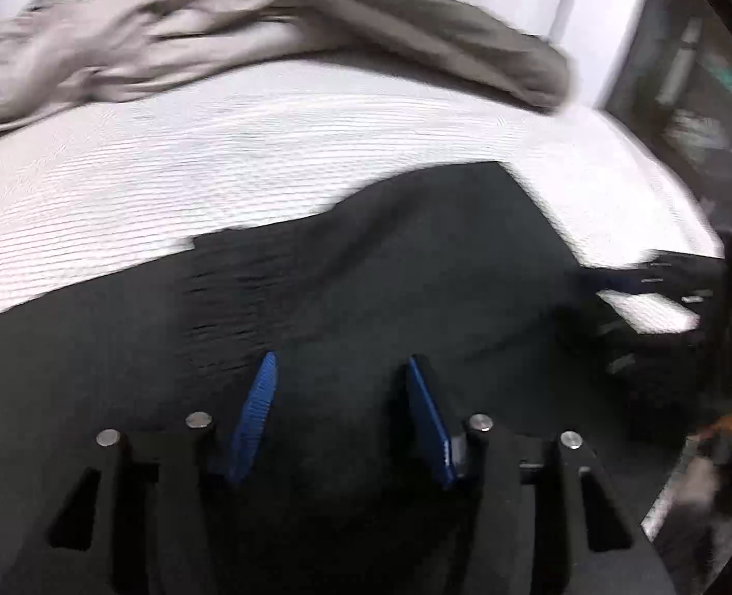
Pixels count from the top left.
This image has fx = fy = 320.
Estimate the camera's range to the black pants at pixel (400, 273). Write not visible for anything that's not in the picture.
Looking through the camera, the black pants at pixel (400, 273) are about 169 mm away.

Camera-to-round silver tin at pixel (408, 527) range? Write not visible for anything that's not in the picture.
not visible

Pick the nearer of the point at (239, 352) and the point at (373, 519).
Comparing how far the point at (239, 352) and the point at (373, 519) are from the camera, the nearer is the point at (373, 519).

